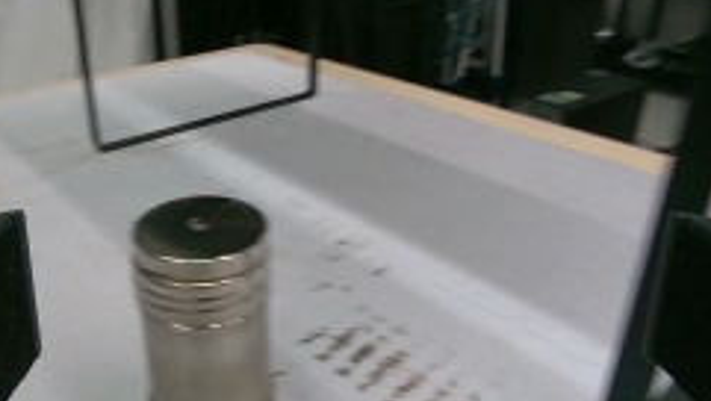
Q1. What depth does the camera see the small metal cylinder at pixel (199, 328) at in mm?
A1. About 176 mm.

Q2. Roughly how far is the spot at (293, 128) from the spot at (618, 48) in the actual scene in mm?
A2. Around 2926 mm, point to point.

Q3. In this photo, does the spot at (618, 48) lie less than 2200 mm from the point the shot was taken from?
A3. No.

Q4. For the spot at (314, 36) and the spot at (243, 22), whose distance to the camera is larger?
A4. The spot at (243, 22) is farther.

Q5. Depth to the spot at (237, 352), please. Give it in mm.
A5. The depth is 185 mm.

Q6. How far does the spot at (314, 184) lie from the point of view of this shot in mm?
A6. 397 mm from the camera.

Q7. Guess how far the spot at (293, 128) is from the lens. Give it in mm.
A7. Somewhere near 485 mm.

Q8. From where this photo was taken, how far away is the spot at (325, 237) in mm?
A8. It's about 338 mm away.

